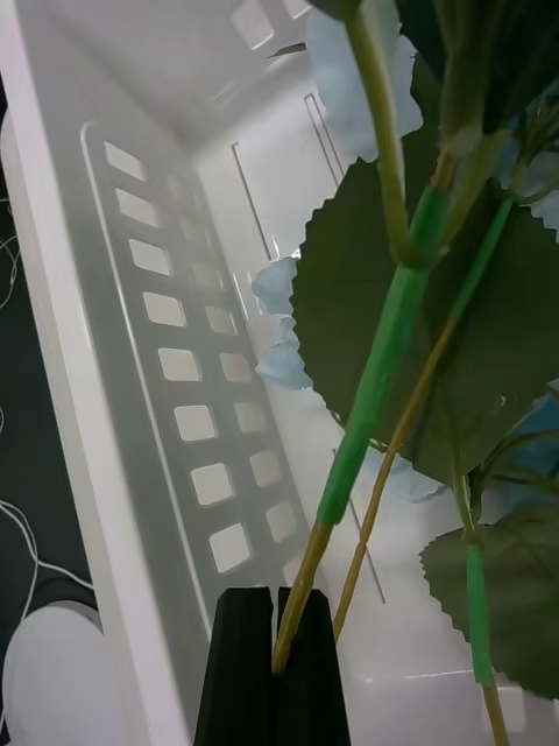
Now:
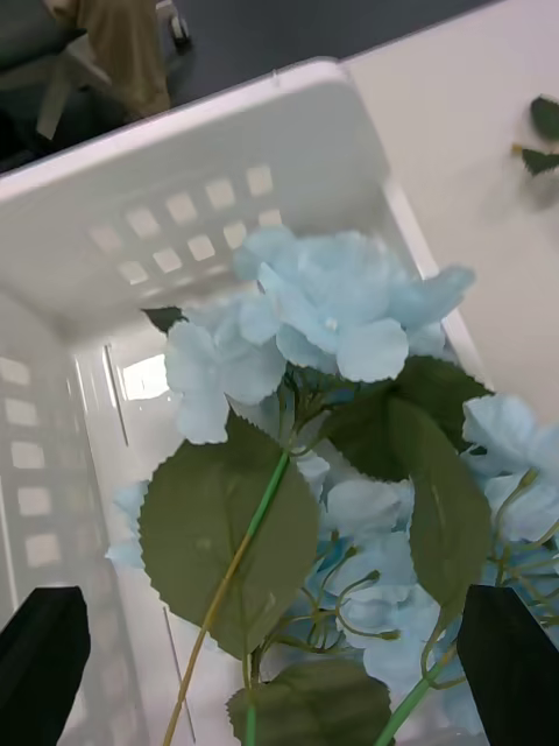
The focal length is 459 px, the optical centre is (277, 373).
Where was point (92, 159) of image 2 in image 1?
out of view
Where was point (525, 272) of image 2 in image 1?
out of view
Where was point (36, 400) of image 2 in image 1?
[157, 202]
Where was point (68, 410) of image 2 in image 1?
[197, 225]
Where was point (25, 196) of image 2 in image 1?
out of view
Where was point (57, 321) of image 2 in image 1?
[173, 120]
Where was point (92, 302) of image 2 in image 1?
[209, 86]
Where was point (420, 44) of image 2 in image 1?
out of view
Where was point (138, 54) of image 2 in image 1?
out of view
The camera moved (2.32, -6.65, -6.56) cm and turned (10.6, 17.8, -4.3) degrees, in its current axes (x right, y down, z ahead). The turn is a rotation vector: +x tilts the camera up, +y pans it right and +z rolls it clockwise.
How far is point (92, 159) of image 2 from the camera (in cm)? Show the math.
Same point in image 1: out of view, so can't triangulate
Estimated depth ≈ 23.1 cm
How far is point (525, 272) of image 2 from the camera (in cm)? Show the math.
Same point in image 1: out of view, so can't triangulate
Estimated depth ≈ 31.2 cm
